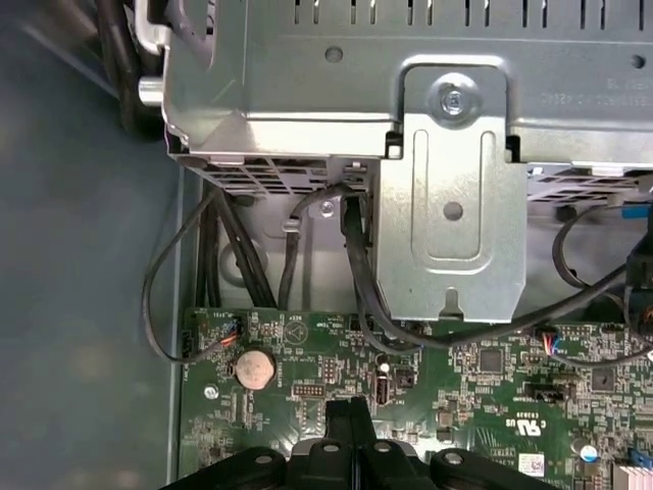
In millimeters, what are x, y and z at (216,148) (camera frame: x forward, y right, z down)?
(137, -36, -34)

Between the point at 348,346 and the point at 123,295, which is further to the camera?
the point at 348,346

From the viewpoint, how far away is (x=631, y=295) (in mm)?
212

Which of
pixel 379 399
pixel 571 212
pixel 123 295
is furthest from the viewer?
pixel 571 212

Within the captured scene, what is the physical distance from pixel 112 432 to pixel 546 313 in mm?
199

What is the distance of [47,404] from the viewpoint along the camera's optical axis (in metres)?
0.115

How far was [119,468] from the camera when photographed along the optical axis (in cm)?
16.0

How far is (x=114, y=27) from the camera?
11.4cm

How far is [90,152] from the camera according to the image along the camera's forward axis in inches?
5.27

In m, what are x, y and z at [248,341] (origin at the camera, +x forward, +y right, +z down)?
(0.215, -0.040, 0.049)

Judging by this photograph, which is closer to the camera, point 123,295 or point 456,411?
point 123,295

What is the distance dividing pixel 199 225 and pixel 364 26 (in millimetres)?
143

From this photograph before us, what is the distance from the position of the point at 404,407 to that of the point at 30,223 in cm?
18.3

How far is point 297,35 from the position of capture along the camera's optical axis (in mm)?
134

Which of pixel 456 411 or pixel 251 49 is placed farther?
pixel 456 411

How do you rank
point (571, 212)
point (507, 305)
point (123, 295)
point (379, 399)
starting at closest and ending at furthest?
point (507, 305) < point (123, 295) < point (379, 399) < point (571, 212)

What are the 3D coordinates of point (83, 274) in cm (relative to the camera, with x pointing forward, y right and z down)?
(13.2, -7.9, 0.8)

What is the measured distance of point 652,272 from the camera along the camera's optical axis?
155 millimetres

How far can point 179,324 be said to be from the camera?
0.693 feet

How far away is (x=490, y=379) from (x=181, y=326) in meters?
0.164

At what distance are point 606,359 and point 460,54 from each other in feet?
0.576

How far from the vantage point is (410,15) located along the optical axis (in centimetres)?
13.3

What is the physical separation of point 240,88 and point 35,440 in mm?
120
